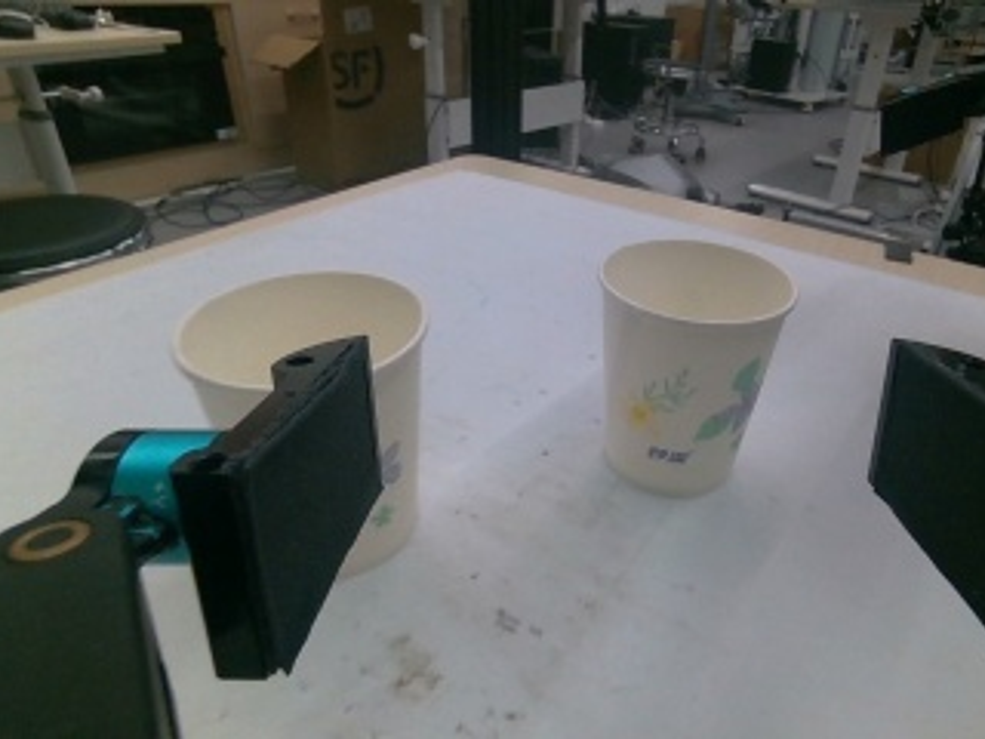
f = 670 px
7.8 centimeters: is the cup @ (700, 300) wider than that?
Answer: No.
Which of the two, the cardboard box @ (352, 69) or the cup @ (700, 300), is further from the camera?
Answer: cardboard box
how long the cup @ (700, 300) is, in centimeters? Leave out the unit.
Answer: 9.8
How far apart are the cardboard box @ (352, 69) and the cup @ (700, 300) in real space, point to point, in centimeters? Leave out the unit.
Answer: 233.1
